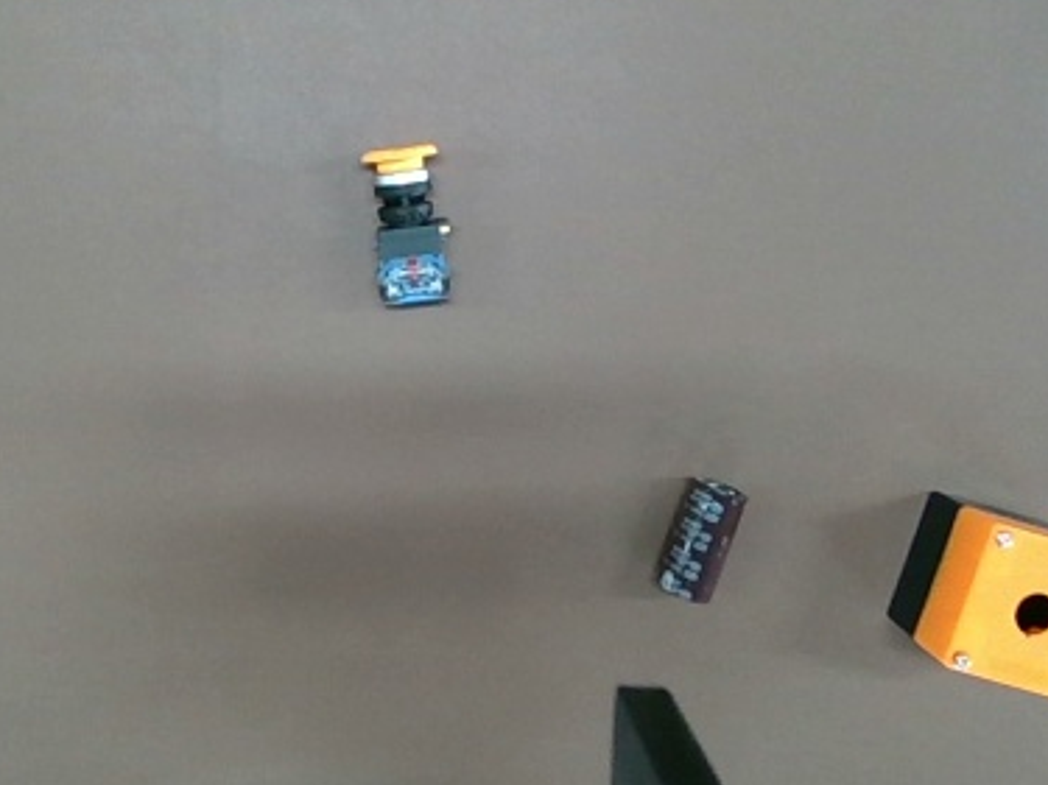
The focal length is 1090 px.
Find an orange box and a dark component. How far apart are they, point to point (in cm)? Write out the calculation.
Orange box: pixel (1010, 596), depth ≈ 53.0 cm
Dark component: pixel (700, 537), depth ≈ 56.3 cm
Offset in the image plane ≈ 14.7 cm
Depth offset = 56.3 - 53.0 = 3.3 cm
Distance = √(offset in the image plane² + depth offset²) = √(14.7² + 3.3²) = 15.1 cm
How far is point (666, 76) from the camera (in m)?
0.56
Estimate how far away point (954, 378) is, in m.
0.58
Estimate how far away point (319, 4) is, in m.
0.56
